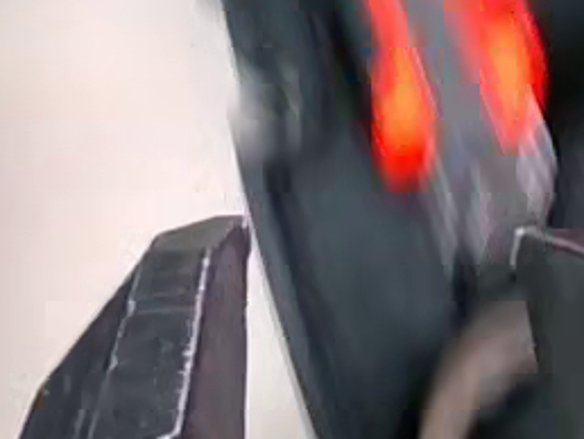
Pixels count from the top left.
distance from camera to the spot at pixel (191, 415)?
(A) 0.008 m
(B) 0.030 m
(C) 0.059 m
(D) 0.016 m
(C) 0.059 m
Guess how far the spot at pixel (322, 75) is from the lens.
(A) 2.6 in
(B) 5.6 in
(B) 5.6 in
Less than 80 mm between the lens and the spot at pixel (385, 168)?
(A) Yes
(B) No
(B) No
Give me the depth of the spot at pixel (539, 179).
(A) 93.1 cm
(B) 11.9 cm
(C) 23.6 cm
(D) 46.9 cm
(B) 11.9 cm
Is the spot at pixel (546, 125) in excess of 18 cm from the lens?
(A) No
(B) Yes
(A) No
